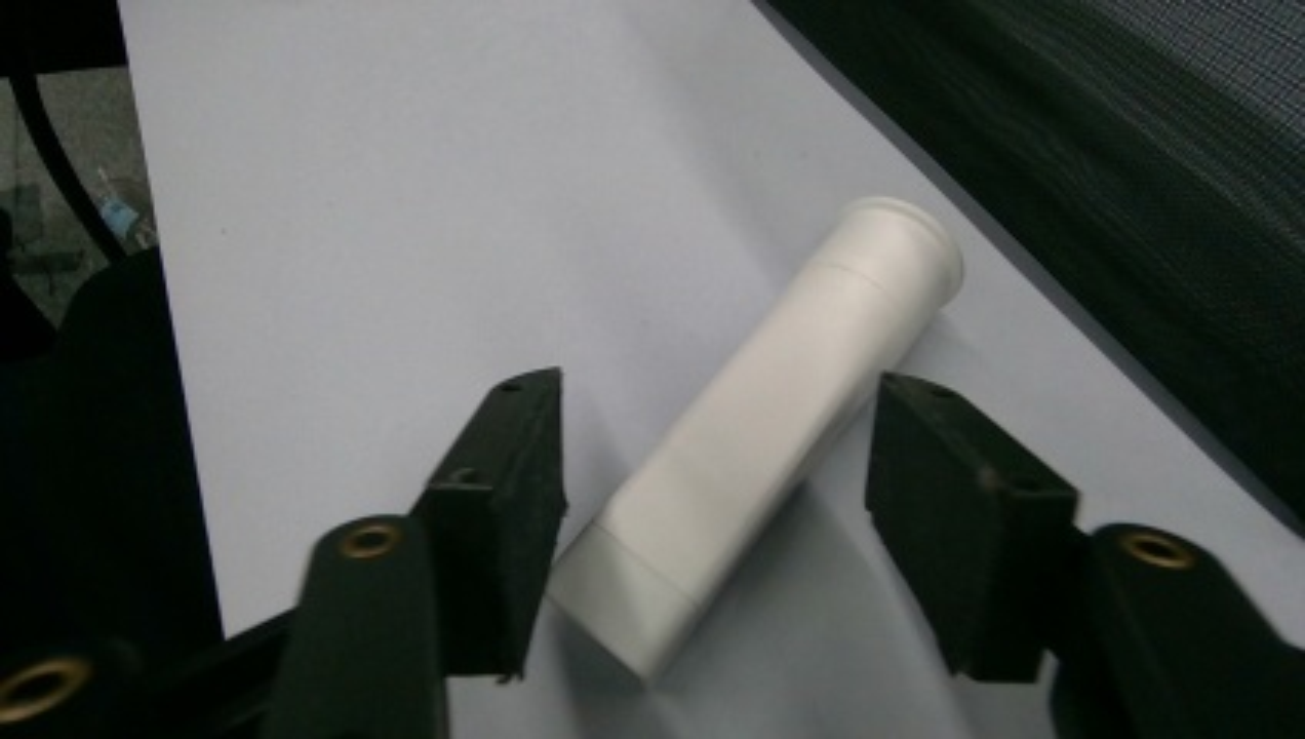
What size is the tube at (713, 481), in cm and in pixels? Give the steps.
True size: about 8.8 cm
Endpoints: (592, 637), (924, 213)
Size in the image = sqrt((924 - 592)^2 + (637 - 213)^2) = 539 px
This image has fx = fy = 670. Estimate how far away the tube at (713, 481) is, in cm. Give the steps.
Depth = focal length * true size / size in the image = 670 * 8.8 / 539 = 10.9 cm
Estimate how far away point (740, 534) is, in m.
0.098
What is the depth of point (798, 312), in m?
0.111
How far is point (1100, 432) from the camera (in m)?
0.122
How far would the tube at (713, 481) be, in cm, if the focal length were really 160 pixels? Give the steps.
Depth = focal length * true size / size in the image = 160 * 8.8 / 539 = 2.6 cm
